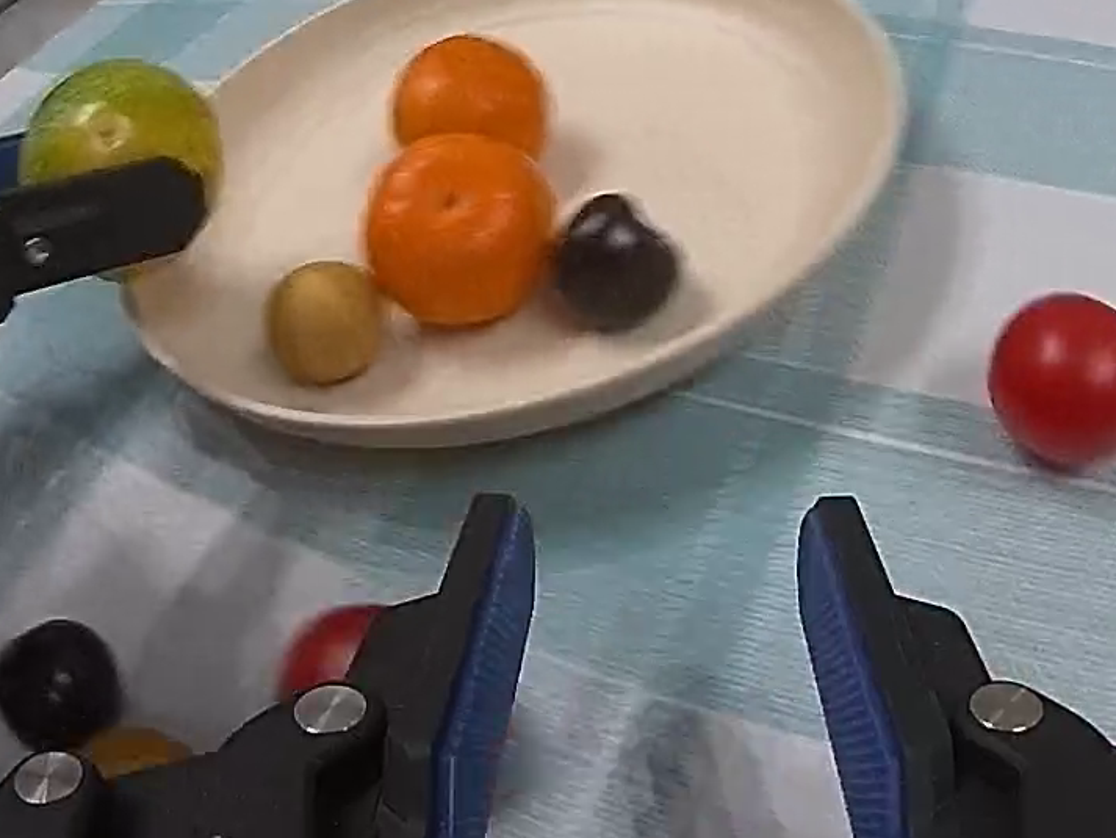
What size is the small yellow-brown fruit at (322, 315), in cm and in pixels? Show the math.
Real size: about 2.6 cm
Endpoints: (299, 268), (354, 378)
Apparent size = sqrt((354 - 299)^2 + (378 - 268)^2) = 123 px
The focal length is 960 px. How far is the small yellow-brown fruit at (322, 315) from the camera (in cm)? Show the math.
Depth = focal length * real size / apparent size = 960 * 2.6 / 123 = 20.3 cm
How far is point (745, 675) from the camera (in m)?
0.152
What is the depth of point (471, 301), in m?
0.201
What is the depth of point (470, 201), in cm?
19.7
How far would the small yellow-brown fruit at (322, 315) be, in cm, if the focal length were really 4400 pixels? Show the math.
Depth = focal length * real size / apparent size = 4400 * 2.6 / 123 = 93.0 cm
